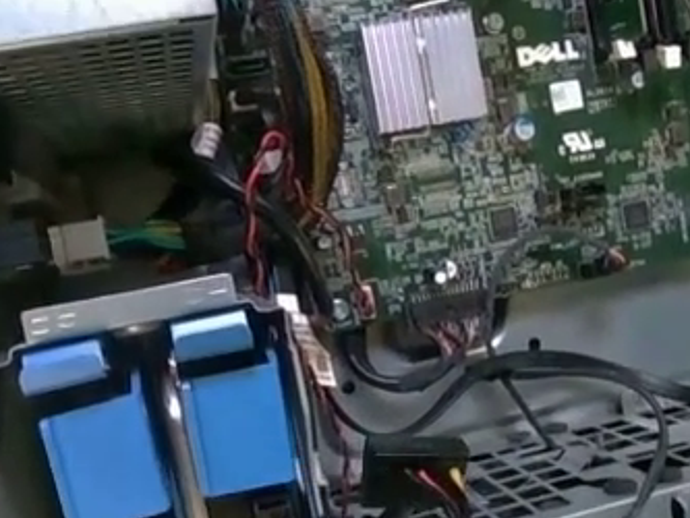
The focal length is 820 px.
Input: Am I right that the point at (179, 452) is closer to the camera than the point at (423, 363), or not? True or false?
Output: True
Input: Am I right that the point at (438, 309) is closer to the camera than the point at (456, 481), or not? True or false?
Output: False
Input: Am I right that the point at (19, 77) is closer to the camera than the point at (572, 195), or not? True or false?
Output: True
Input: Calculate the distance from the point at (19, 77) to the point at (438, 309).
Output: 18.8 cm
